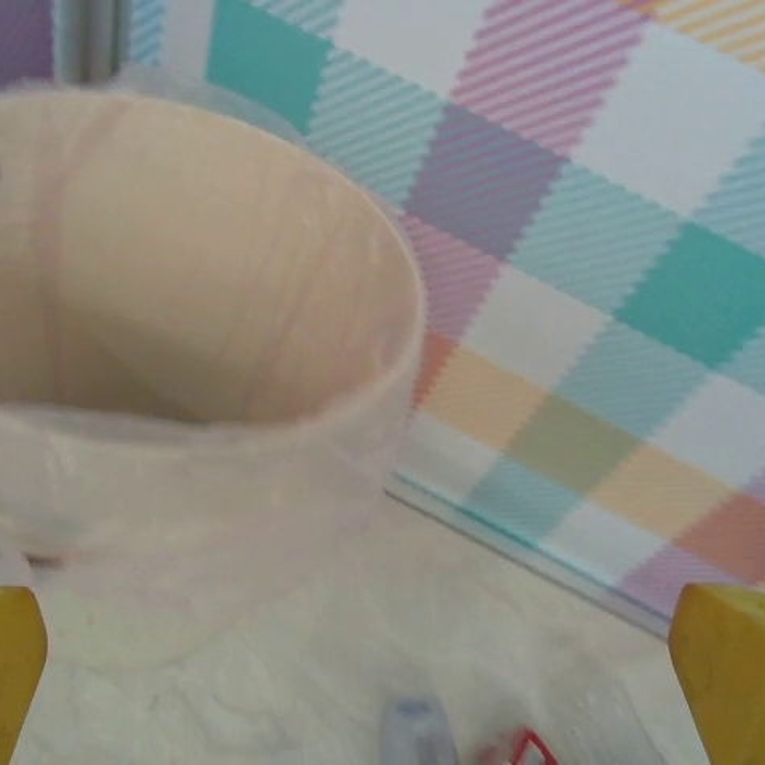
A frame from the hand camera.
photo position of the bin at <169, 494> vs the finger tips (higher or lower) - Higher.
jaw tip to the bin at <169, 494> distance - 0.159 m.
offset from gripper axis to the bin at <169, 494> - Left by 0.069 m / down by 0.068 m.
